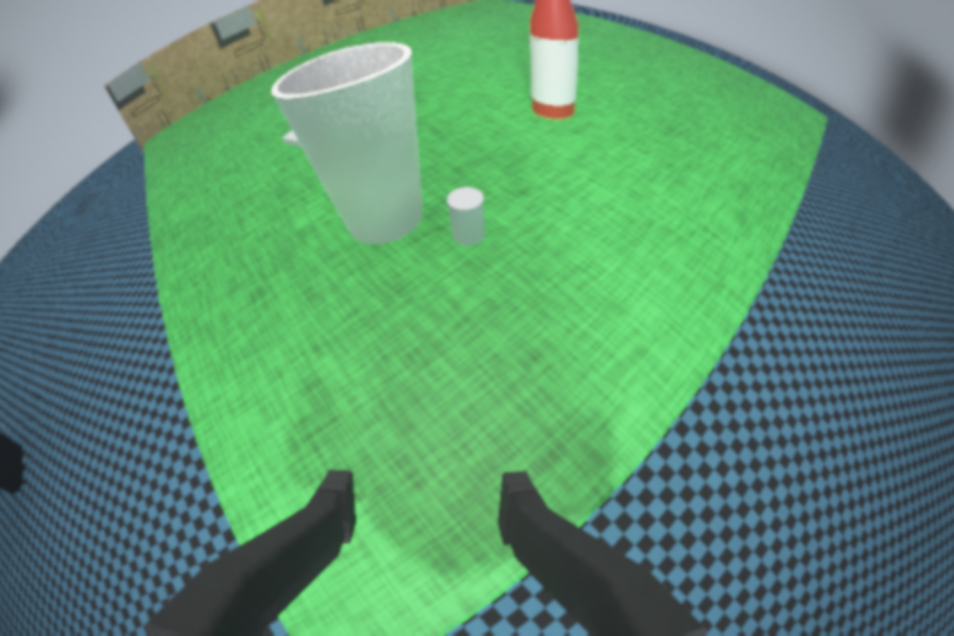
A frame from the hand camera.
The cap @ column 467, row 216: how do the jaws need to move on all three axes to get there? A rough figure will do. The move is 1 inch to the right, 5 inches up and 3 inches forward.
The cup @ column 359, row 135: how do the jaws need to move on all three axes to get there? A rough figure will do. The move is 1 inch to the left, 6 inches up and 2 inches forward.
The bottle @ column 553, row 59: how do the jaws need to move on all three axes to get there? A rough figure will do. The move is 4 inches to the right, 11 inches up and 6 inches forward.
Point column 460, row 386: how do the jaws need to move on all three axes to get there? A rough figure will do. The move is 1 inch to the right, 1 inch up and 2 inches forward.
Point column 359, row 177: how do the jaws need to move on all three axes to get there? A rough figure will do. The move is 1 inch to the left, 5 inches up and 3 inches forward.
